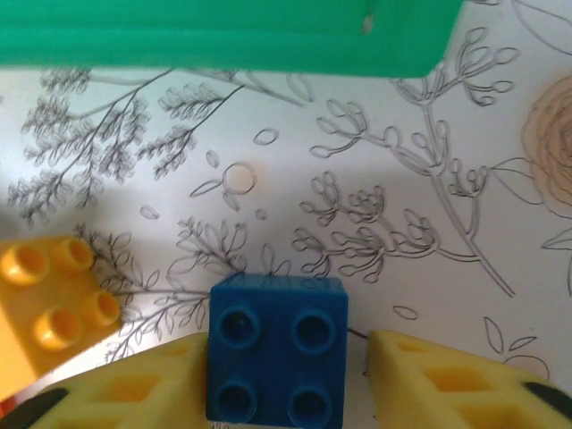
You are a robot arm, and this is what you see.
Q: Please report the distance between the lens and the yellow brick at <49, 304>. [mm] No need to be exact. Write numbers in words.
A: Seventy-nine millimetres
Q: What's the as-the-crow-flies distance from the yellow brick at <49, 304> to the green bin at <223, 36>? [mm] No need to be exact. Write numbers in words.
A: Seventy millimetres
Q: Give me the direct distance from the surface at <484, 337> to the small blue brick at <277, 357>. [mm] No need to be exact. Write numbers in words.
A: Fifty-eight millimetres
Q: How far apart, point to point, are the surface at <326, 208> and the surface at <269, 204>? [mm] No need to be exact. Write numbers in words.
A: Sixteen millimetres
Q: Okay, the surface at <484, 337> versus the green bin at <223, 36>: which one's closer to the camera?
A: The green bin at <223, 36>
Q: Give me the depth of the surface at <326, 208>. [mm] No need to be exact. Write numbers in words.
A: Ninety-seven millimetres
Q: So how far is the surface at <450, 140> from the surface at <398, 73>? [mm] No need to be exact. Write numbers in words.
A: Thirty-three millimetres
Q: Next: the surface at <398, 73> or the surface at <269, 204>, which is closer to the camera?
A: The surface at <398, 73>
